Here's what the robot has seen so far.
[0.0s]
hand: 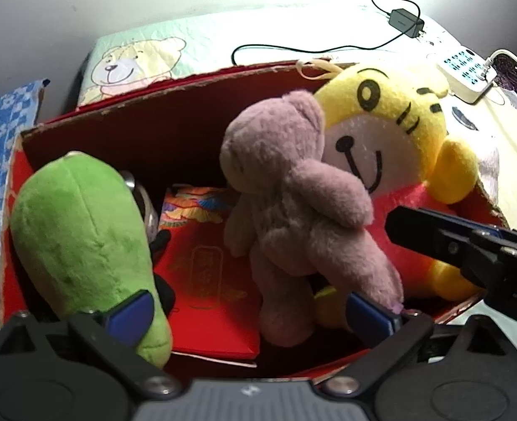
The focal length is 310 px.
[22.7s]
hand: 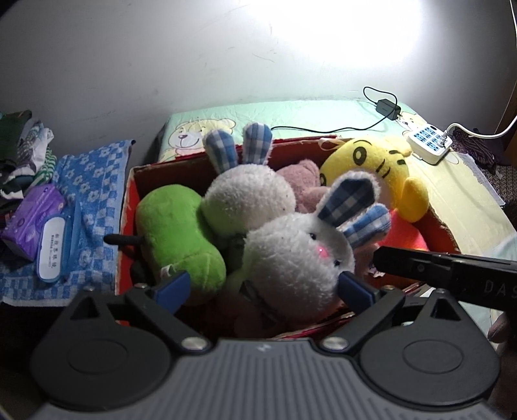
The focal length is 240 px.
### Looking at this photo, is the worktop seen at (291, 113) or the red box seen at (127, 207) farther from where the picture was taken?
worktop

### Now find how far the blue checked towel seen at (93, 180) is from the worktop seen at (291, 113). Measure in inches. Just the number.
19.6

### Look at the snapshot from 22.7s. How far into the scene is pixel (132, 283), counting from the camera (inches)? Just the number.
6.7

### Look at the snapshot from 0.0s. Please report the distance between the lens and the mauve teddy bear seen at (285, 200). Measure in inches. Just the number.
6.7

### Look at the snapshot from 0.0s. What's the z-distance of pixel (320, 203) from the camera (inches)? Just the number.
6.4

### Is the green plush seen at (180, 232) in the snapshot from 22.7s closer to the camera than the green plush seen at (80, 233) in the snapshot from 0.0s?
no

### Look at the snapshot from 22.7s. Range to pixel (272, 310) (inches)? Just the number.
5.5

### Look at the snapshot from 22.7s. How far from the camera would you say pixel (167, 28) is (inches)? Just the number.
15.7

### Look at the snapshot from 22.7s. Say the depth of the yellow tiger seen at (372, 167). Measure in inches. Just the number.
8.4

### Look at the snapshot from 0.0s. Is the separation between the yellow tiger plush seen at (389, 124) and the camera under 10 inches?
yes

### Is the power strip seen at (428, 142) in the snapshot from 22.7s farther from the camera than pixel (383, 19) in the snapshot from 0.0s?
no

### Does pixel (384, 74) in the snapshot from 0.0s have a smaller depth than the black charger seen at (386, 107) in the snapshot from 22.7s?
yes

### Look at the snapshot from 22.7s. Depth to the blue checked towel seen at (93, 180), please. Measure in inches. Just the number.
16.6

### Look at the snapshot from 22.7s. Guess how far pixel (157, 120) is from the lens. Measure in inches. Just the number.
22.7

